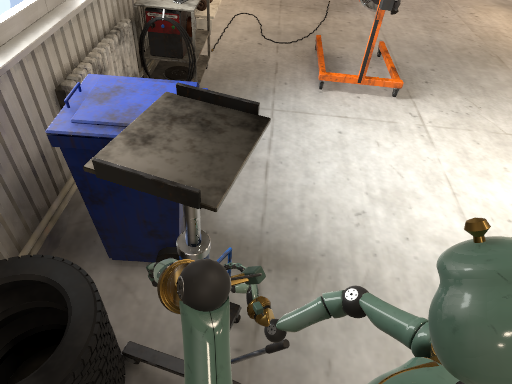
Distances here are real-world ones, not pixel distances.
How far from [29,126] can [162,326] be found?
130.0cm

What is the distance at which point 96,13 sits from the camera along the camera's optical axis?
2.649m

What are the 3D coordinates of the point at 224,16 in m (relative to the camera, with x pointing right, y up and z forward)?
(-0.435, 2.422, 5.158)

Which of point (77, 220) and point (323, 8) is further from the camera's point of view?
point (323, 8)

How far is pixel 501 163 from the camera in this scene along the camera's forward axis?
3151 millimetres

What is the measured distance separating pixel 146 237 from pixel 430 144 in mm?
2557

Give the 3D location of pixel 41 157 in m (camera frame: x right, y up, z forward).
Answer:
(-1.257, 0.202, 2.190)

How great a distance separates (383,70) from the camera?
4.289 meters

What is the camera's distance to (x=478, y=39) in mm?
5241

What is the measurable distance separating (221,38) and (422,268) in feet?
11.834

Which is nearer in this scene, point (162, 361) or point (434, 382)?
point (434, 382)

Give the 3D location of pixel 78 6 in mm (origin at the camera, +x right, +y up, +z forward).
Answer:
(-1094, 1143, 2303)

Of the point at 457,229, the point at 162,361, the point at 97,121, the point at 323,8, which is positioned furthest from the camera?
the point at 323,8

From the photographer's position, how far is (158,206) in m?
1.821

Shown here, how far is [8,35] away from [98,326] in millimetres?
1561

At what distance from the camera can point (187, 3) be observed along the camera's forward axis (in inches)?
119.57

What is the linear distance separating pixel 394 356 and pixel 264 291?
2.421ft

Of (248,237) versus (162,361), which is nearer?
(162,361)

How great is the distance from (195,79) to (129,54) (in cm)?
58.3

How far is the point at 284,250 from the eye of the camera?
2321 mm

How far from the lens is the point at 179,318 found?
195.0 centimetres

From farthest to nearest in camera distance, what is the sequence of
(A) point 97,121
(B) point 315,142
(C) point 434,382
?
(B) point 315,142 > (A) point 97,121 > (C) point 434,382

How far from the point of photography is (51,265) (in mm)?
1435
